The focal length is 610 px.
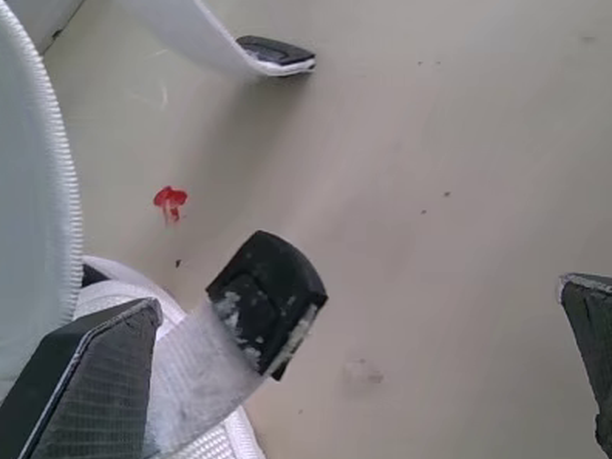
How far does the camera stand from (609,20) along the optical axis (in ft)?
0.471

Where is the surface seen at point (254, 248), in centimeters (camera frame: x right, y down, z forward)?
(-1.0, 0.4, 11.3)

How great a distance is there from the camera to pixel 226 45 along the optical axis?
16.5cm

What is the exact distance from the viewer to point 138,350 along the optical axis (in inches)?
3.68

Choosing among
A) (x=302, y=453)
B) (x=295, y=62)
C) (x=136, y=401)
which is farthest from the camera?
(x=295, y=62)

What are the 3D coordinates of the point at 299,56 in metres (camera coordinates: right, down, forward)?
(-0.002, -0.051, 0.183)

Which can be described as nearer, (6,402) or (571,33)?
(6,402)

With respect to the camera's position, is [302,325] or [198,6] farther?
[198,6]

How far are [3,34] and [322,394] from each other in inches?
3.86

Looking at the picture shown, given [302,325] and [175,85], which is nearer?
[302,325]

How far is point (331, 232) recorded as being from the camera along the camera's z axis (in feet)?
0.527

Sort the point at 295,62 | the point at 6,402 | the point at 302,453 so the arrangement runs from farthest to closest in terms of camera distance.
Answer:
the point at 295,62 → the point at 302,453 → the point at 6,402

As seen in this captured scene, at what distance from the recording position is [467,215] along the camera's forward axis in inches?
5.62

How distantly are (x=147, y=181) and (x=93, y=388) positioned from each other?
136 millimetres

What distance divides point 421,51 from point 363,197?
1.78 inches

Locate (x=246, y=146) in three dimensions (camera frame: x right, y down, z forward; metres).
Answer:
(-0.018, -0.026, 0.188)

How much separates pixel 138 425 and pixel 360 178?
0.306ft

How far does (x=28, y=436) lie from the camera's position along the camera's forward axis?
62 millimetres

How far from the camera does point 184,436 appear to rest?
101 millimetres

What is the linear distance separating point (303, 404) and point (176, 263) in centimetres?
6.4

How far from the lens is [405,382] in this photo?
0.439 ft

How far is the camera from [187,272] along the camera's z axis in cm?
17.9
